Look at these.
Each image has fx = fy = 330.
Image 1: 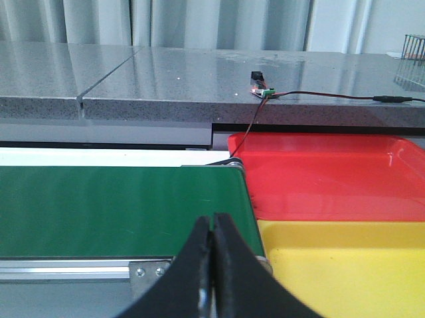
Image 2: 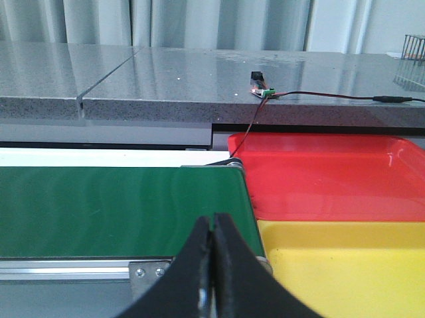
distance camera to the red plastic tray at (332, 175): 531mm
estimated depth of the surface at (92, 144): 598mm
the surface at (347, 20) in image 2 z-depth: 1121mm
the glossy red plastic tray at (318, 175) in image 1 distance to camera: 531mm
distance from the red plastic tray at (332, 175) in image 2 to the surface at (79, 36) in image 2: 1016mm
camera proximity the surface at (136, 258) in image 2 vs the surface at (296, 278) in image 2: the surface at (136, 258) in image 2
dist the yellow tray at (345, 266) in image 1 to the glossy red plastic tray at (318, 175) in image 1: 202mm
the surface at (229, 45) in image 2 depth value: 1200mm
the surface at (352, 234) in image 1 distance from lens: 370mm
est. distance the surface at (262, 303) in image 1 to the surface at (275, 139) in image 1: 540mm
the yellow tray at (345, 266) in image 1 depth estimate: 349mm
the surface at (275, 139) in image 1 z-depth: 590mm
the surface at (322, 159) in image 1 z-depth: 585mm
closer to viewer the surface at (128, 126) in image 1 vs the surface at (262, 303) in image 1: the surface at (262, 303) in image 1
